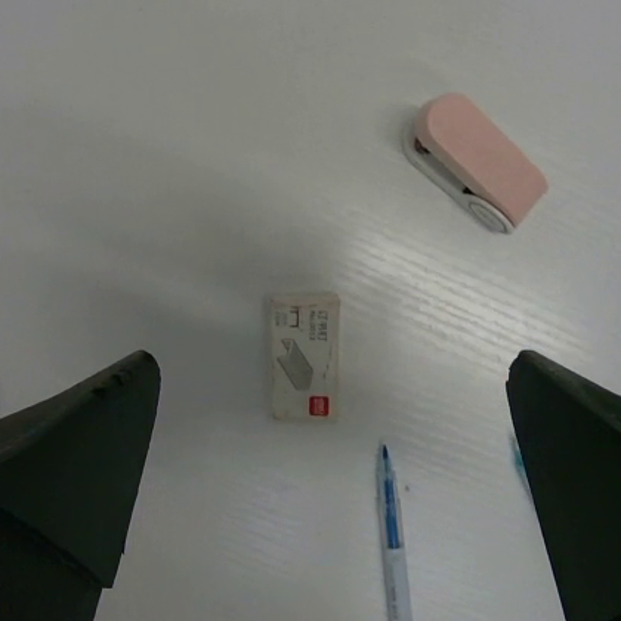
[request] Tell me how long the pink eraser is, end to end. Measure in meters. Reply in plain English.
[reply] Based on the photo, the length of the pink eraser is estimated at 0.062 meters.
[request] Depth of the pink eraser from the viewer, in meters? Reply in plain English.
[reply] The pink eraser lies at roughly 0.231 meters from the camera.
